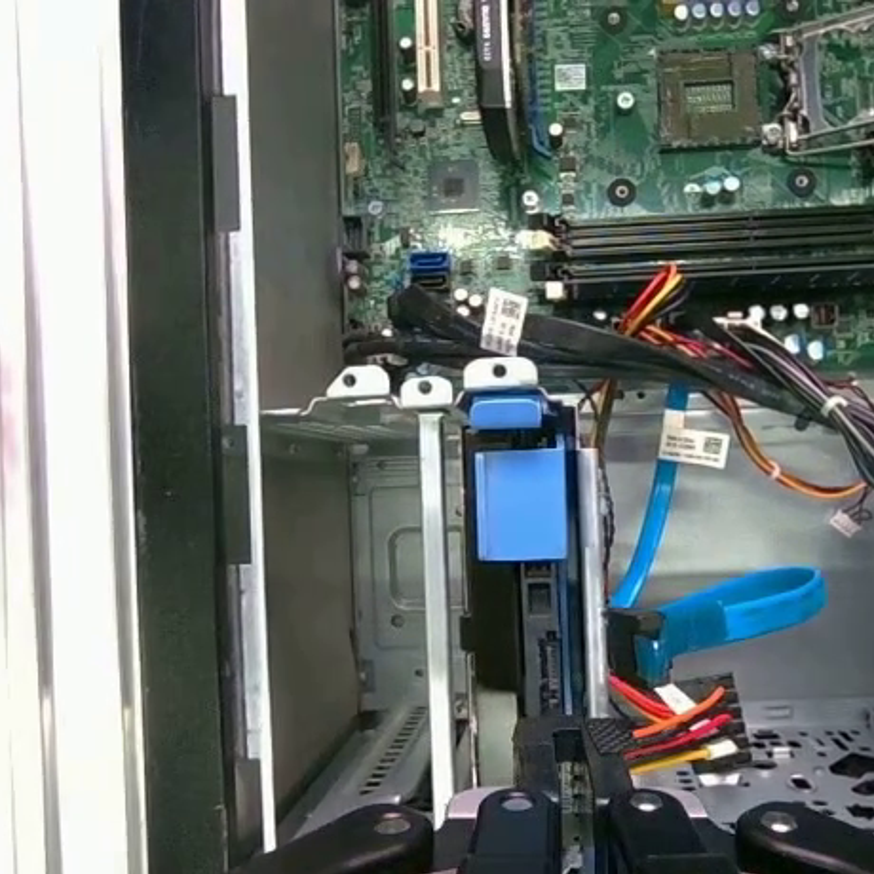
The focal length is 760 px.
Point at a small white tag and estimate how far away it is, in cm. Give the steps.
Location: (700, 447)
Edges: (662, 441), (726, 452)
Size in pixels = √((726 − 662)² + (452 − 441)²) = 65 px
True size ≈ 2.3 cm
Depth = focal length × true size ÷ size in pixels = 760 × 2.3 ÷ 65 = 26.9 cm
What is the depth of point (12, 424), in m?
0.351
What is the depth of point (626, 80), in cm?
31.8
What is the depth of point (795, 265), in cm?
30.1
